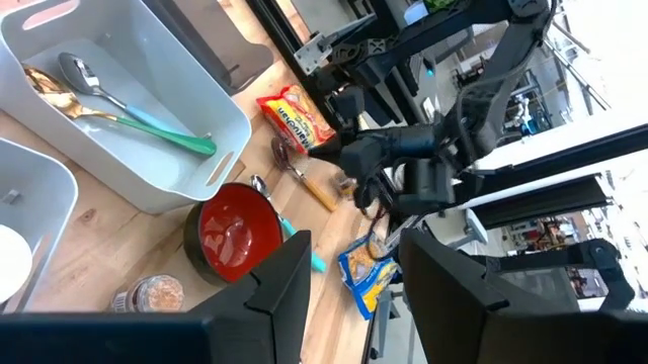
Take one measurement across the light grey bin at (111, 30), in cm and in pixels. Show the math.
Actual size ≈ 15.5 cm
Opposite edges: (70, 157), (165, 27)
Size in the image = √((165 − 70)² + (157 − 27)²) = 161 px
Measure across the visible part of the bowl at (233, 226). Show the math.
Actual size ≈ 10.6 cm
Opposite edges: (191, 261), (269, 204)
Size in the image = √((269 − 191)² + (261 − 204)²) = 97 px
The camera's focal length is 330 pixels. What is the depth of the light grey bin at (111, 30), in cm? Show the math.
Distance from the camera = focal length × actual size / size in the image = 330 × 15.5 / 161 = 31.8 cm
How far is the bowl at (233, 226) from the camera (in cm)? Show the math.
Distance from the camera = focal length × actual size / size in the image = 330 × 10.6 / 97 = 36.1 cm
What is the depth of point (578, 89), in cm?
381.7
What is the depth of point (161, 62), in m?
0.353
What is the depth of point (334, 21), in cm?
85.5
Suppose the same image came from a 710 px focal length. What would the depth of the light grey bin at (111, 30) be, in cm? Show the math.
Distance from the camera = focal length × actual size / size in the image = 710 × 15.5 / 161 = 68.4 cm
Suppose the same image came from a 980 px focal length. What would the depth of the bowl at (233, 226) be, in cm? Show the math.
Distance from the camera = focal length × actual size / size in the image = 980 × 10.6 / 97 = 107.1 cm
